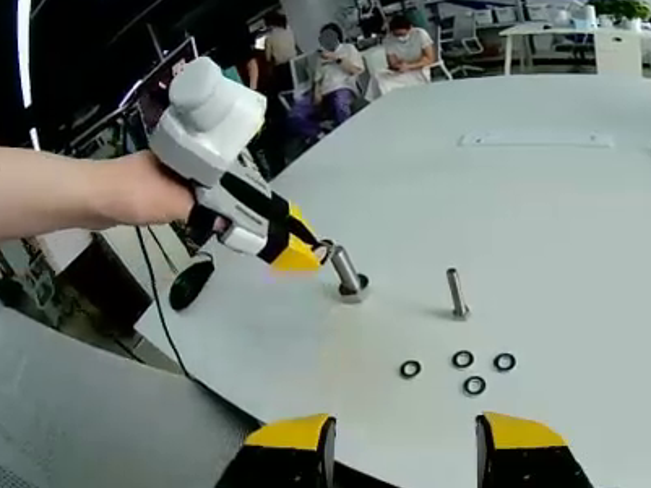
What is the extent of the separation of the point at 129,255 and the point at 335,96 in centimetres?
203.9

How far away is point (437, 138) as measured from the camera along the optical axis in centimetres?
67.8

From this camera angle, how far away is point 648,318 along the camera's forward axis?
19.7 centimetres

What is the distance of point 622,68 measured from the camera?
1.71 m

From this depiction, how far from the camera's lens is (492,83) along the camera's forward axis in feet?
3.02

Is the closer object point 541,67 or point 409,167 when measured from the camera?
point 409,167

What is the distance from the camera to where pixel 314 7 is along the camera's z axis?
15.720ft

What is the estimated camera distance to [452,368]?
0.27 metres

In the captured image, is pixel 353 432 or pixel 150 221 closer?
pixel 150 221

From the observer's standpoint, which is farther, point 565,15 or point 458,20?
point 458,20

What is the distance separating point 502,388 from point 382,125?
785 millimetres

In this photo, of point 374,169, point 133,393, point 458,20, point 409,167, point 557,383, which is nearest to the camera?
point 557,383

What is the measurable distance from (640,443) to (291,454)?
0.819 ft

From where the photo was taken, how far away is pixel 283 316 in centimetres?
41.9

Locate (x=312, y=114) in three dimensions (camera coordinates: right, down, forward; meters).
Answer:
(-0.155, -1.204, 3.035)

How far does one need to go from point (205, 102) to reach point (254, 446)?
192 mm

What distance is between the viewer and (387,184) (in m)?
0.59

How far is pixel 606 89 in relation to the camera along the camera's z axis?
0.62 metres

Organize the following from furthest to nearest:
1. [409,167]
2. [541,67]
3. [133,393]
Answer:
[541,67], [409,167], [133,393]

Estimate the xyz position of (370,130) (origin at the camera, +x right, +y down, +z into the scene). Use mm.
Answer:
(115, -310, 890)

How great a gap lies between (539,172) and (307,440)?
0.51 meters

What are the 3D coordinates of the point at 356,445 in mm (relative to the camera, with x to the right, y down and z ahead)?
(19, 166, 248)

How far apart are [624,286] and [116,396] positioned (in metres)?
0.54
